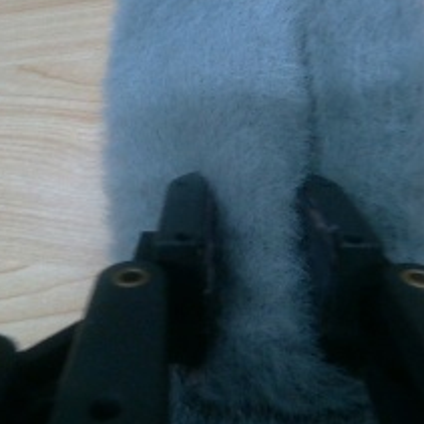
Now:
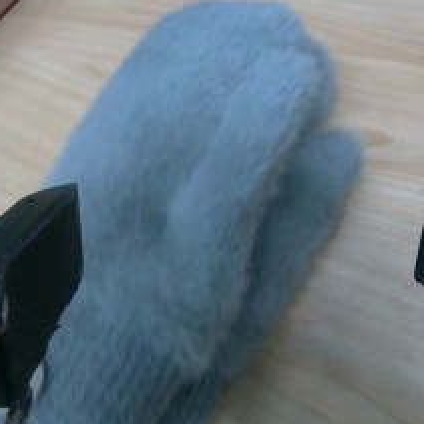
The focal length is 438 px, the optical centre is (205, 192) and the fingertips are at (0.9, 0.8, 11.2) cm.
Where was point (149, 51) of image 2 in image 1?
[162, 3]
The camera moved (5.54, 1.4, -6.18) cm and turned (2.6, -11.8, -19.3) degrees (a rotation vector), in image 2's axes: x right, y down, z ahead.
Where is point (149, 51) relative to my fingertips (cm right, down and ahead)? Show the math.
In image 1: (162, 3)
Lens distortion: small
Without the rotation = (162, 3) rotated by (-2.6, 11.8, 19.3) degrees = (312, 35)
Shift in x = 312 - 149 = 163 px
Pixels from centre = 312 - 205 = 107 px
Depth = (focal length * move right - pixels from centre * move ahead) / shift = (438 * 5.54 - 107 * (-6.18)) / 163 = (2426.52 - (-661.26)) / 163 = 3087.78 / 163 = 18.9 cm
Right of the camera = (x - centre x) * depth / focal length = (149 - 205) * 18.9 / 438 = -2.4 cm
Down from the camera = (y - centre y) * depth / focal length = (51 - 192) * 18.9 / 438 = -6.1 cm
Offset = (right, down, depth) - fingertips = (-2.4, -6.1, 18.9) - (0.9, 0.8, 11.2) = (-3.3, -6.9, 7.7) cm
Between the fingers? no
